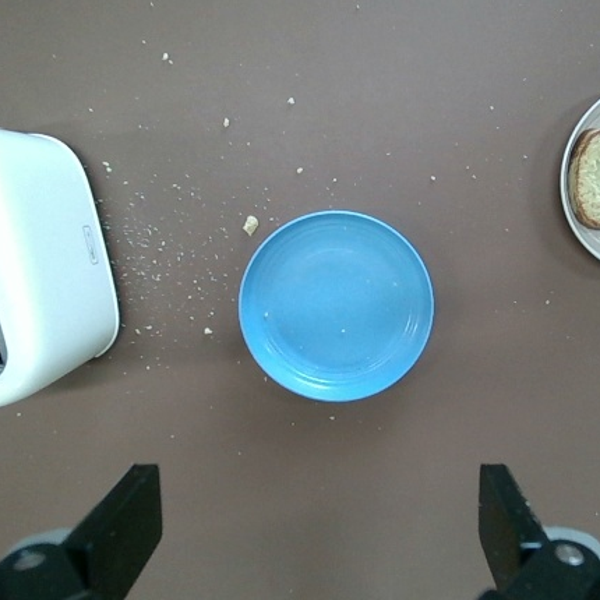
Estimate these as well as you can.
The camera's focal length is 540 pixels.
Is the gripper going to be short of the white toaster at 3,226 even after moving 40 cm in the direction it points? no
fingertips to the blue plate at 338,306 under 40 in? yes
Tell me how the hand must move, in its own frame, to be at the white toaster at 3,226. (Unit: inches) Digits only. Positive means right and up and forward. (-9.9, 2.9, 9.5)
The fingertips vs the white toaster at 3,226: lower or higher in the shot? lower
